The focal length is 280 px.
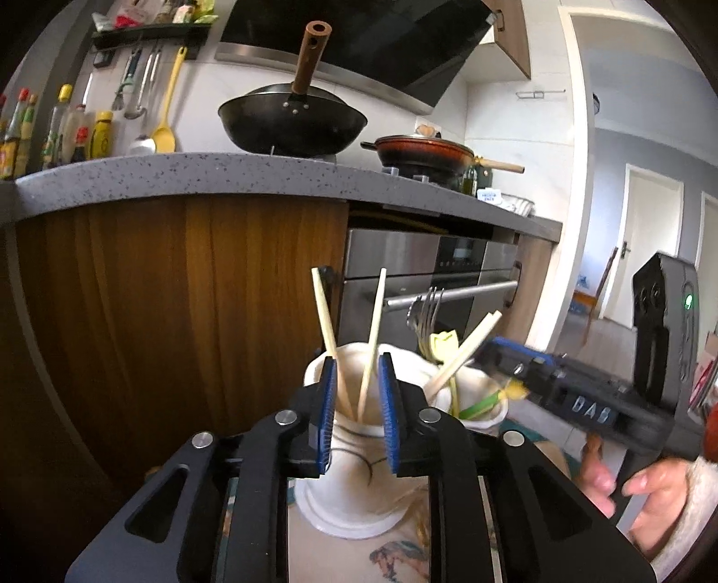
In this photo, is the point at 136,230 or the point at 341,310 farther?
the point at 341,310

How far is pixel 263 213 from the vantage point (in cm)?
30.3

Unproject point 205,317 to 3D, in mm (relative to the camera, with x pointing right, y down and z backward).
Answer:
(-189, 26, -302)

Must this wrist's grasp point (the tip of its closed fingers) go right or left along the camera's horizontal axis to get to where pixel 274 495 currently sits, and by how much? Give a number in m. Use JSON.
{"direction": "left", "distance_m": 0.021}

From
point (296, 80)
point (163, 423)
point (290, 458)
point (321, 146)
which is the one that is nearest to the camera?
point (290, 458)

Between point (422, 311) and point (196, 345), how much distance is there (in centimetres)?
27.7

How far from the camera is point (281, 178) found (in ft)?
0.896

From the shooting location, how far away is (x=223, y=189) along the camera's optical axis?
0.242 metres

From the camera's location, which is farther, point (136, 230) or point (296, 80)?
point (296, 80)

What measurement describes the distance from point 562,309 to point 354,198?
44.63 inches

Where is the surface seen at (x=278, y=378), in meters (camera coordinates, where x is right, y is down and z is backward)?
(-0.123, 0.125, -0.397)

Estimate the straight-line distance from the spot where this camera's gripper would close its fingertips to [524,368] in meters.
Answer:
0.105

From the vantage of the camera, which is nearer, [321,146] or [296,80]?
[296,80]

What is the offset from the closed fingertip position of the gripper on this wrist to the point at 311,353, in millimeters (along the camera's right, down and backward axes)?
(-73, 54, -287)

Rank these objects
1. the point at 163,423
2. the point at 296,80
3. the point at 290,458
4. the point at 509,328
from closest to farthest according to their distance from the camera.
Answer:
the point at 290,458
the point at 163,423
the point at 296,80
the point at 509,328

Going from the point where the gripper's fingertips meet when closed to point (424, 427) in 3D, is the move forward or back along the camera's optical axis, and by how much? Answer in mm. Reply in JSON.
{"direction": "back", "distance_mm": 50}

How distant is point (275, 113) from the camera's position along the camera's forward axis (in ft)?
1.378

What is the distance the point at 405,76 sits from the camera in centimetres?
79.4

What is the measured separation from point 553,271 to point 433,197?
0.904 metres

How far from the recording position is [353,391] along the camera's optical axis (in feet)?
0.549

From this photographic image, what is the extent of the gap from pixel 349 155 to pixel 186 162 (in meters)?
0.832

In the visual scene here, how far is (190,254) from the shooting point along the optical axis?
0.267 meters

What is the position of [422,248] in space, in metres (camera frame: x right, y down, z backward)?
(0.114, -0.085, -0.480)

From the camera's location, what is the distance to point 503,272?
70.7cm

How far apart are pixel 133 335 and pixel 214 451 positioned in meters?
0.294

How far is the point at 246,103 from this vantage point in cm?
40.7

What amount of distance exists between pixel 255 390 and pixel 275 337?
9.4 centimetres
